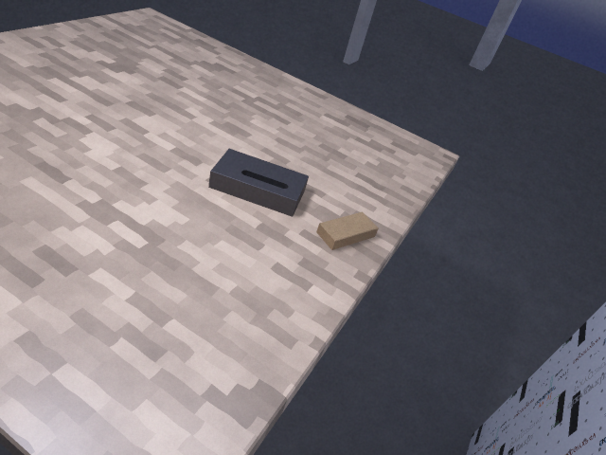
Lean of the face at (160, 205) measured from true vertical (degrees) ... 90
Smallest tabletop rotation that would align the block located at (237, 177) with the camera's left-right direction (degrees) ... 15
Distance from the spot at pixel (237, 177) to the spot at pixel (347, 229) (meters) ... 0.144
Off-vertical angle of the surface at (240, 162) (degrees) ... 90
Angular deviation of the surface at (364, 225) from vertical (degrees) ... 90
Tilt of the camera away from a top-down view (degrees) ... 51
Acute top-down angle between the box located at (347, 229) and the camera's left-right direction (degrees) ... 33
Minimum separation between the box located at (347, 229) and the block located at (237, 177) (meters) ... 0.036
